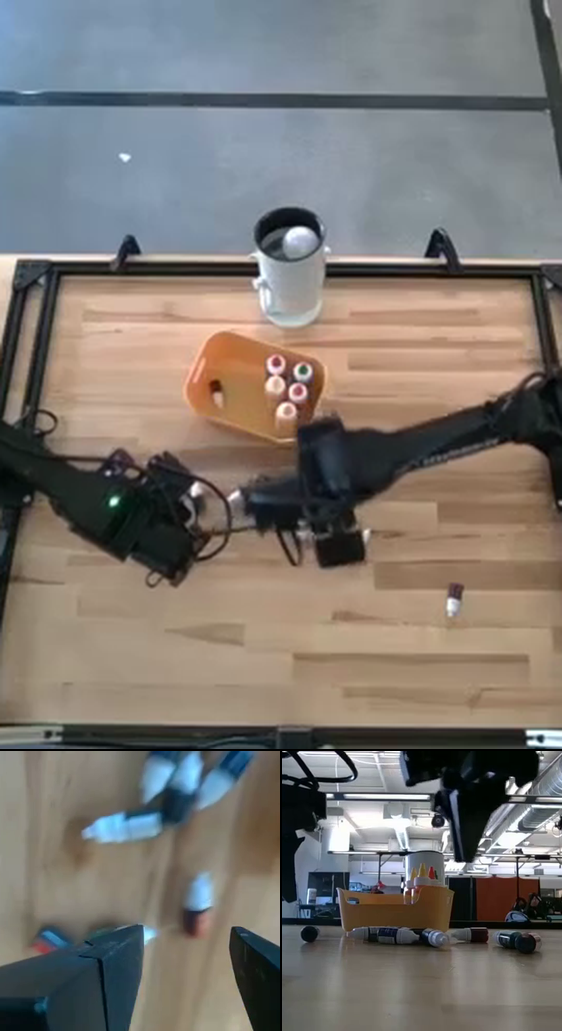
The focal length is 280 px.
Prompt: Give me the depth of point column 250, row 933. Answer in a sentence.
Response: From the viewpoint of this photo, point column 250, row 933 is 94 mm away.

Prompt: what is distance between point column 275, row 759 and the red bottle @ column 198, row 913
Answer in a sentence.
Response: The segment joining point column 275, row 759 and the red bottle @ column 198, row 913 has a length of 124 mm.

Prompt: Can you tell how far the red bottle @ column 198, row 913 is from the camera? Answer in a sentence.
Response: Seen from the camera, the red bottle @ column 198, row 913 lies at a depth of 204 mm.

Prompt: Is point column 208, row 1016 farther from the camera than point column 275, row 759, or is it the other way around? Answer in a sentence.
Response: Checking point column 208, row 1016 against point column 275, row 759, the farther from the camera turns out to be point column 208, row 1016.

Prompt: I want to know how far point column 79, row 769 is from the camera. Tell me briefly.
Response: The camera depth at point column 79, row 769 is 180 mm.

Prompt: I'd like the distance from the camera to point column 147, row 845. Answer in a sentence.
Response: The camera is separated from point column 147, row 845 by 201 mm.

